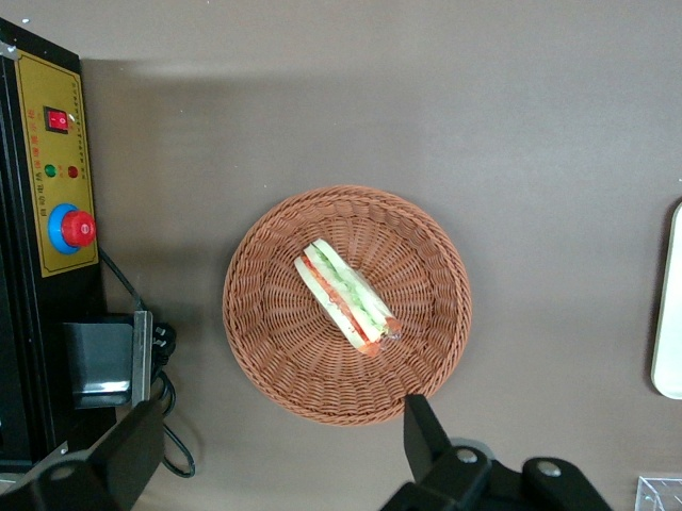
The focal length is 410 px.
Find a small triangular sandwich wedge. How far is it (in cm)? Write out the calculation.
Position in the image: (354, 306)
Endpoints: (327, 312), (366, 282)
Size in pixels = sqrt((366 - 327)^2 + (312 - 282)^2) = 49 px
Real size ≈ 5.3 cm
Distance = focal length * real size / size in pixels = 410 * 5.3 / 49 = 44.3 cm
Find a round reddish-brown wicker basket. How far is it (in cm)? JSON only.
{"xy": [290, 348], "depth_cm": 54.3}
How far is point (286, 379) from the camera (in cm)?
53.1
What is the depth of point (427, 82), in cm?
49.3
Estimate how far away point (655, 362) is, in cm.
52.9
